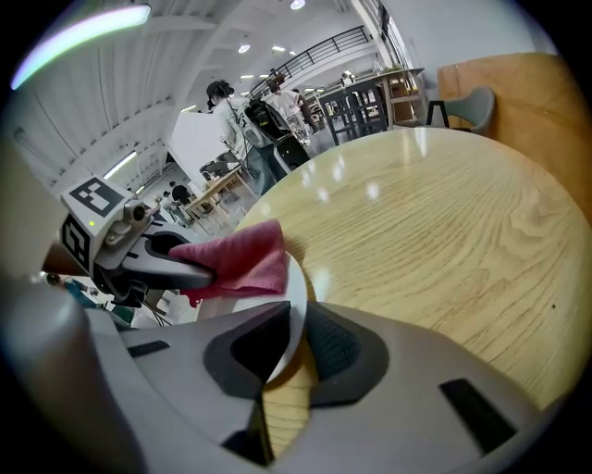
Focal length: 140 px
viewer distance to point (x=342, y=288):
10.9 centimeters
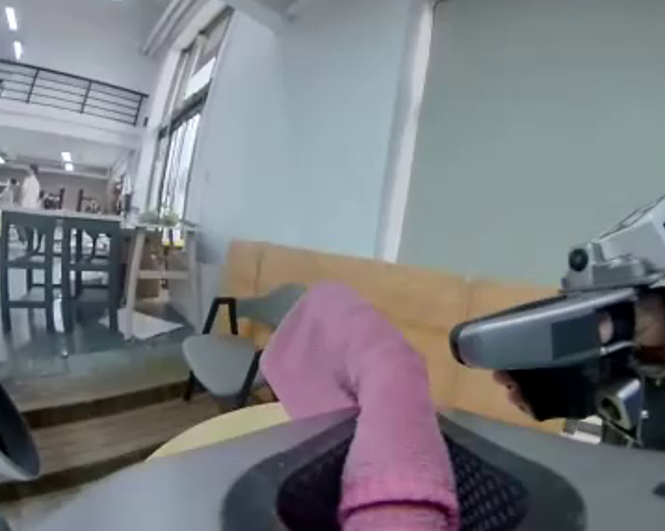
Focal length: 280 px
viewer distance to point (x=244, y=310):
151.6 centimeters
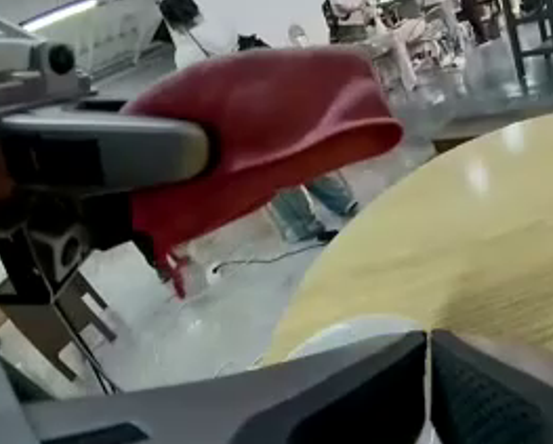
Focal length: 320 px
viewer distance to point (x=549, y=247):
17.9 centimeters
